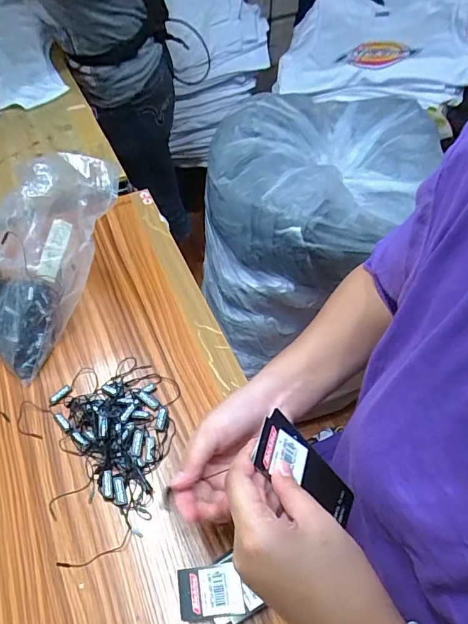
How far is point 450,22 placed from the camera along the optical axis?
62.12 inches

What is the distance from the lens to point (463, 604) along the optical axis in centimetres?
22.6

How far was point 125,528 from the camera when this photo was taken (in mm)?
366

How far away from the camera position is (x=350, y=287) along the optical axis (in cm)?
44.3

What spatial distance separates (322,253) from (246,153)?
247 mm

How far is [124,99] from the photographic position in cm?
106.5

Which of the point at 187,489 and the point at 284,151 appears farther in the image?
the point at 284,151

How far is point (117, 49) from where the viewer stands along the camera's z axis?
99.7 centimetres

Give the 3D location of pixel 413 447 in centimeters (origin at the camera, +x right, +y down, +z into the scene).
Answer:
(11.1, 8.6, 26.3)

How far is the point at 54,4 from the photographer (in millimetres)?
863

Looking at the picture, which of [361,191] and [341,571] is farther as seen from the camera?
[361,191]

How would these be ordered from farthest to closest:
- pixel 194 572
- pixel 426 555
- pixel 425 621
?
pixel 194 572
pixel 425 621
pixel 426 555

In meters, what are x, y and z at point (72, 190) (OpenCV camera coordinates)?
(-0.180, -0.129, 0.483)

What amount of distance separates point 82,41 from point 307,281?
688 millimetres

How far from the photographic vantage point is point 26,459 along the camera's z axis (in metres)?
0.414

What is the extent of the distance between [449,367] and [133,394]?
1.045 feet

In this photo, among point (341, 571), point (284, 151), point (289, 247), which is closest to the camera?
point (341, 571)

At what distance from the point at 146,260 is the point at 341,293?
0.295 metres

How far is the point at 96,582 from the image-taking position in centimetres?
33.6

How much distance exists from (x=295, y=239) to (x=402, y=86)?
0.901 meters

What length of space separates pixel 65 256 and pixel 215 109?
1.320m

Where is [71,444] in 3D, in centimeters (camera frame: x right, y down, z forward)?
(-17.4, 14.2, 42.2)

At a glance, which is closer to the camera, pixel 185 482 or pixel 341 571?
pixel 341 571
